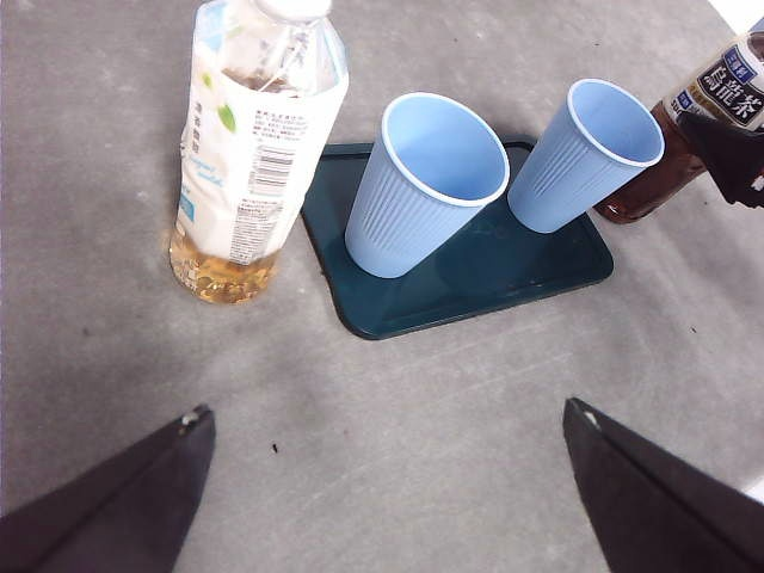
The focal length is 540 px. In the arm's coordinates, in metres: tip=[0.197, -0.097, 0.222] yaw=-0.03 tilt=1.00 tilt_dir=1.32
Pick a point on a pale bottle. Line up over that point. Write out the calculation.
Pale bottle: at (257, 143)
Where the gripper would land: (266, 555)
Error right in the image ≈ -0.042 m
Error up in the image ≈ 0.127 m
Image right, in the arm's axes = (cos(yaw), sin(yaw)) = (cos(-0.03), sin(-0.03)) = (1.000, -0.030)
Image up, in the arm's axes = (-sin(yaw), cos(yaw)) = (0.030, 1.000)
Move = error right * image right + error up * image up = -0.042 * (1.000, -0.030) + 0.127 * (0.030, 1.000) = (-0.038, 0.128) m
Target = tip + move = (0.197, -0.097) + (-0.038, 0.128) = (0.159, 0.031) m
Length of the move = sqrt((-0.038)^2 + 0.128^2) = 0.134 m
Lined up already (within 0.02 m)? 0.134 >= 0.02, so no
